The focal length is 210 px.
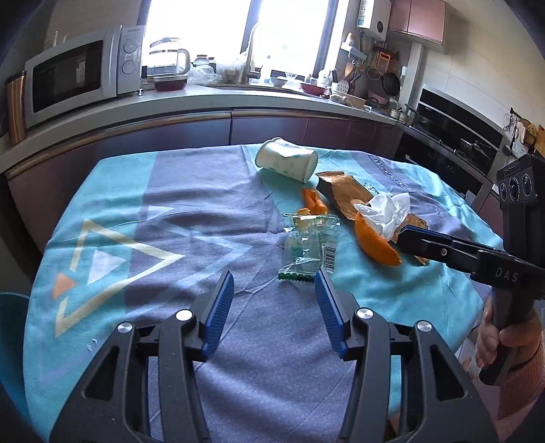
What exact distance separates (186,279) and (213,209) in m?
0.10

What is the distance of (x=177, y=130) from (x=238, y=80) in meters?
0.68

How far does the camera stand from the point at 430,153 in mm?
1176

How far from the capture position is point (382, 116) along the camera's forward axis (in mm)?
1137

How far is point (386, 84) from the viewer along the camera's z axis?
4.851 ft

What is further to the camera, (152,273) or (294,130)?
(294,130)

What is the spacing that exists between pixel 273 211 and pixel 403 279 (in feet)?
0.58

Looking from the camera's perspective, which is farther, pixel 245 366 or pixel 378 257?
pixel 378 257

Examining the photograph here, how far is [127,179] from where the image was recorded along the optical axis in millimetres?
255

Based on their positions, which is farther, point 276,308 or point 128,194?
point 128,194

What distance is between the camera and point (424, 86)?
126.1 cm

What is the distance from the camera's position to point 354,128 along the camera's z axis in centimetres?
100.4

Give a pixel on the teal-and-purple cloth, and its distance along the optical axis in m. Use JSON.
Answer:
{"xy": [190, 218], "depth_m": 0.218}

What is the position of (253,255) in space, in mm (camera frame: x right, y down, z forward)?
(-20, 33, 198)

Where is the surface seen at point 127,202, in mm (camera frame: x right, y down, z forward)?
(-184, -22, 216)

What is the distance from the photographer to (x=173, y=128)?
47.3 cm

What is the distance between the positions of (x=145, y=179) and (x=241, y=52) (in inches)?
48.08

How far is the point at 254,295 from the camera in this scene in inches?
6.52
